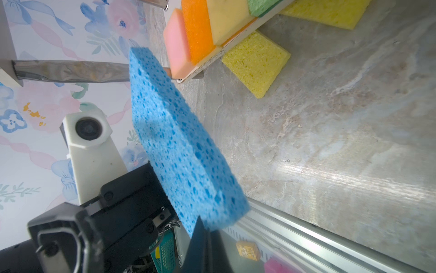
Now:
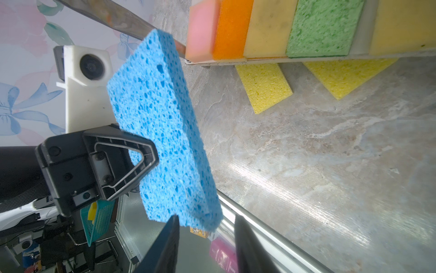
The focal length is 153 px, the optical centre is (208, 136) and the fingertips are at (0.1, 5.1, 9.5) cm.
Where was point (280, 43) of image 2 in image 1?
[240, 8]
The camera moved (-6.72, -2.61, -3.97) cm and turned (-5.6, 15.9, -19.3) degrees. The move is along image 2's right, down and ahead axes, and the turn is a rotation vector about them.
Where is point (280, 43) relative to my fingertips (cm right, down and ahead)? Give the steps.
Same point in image 1: (240, 8)
Lens distortion: small
With the camera's turn undone = (240, 8) rotated by (5.6, -15.9, 19.3) degrees = (243, 1)
Disparity in y = 1 − 43 = -42 px
Pixels from centre = 1 − 136 = -135 px
Depth = (focal length × move down − pixels from centre × move ahead) / disparity = (153 × (-2.61) − (-135) × (-3.97)) / (-42) = (-399.33 − 535.95) / (-42) = -935.28 / (-42) = 22.3 cm
Right of the camera ≈ 10.5 cm
Down from the camera ≈ -12.7 cm
Offset = (right, down, depth) − fingertips = (10.5, -12.7, 22.3) − (0.1, 5.1, 9.5) = (10.4, -17.8, 12.8) cm
Is that point where the fingertips would close? no
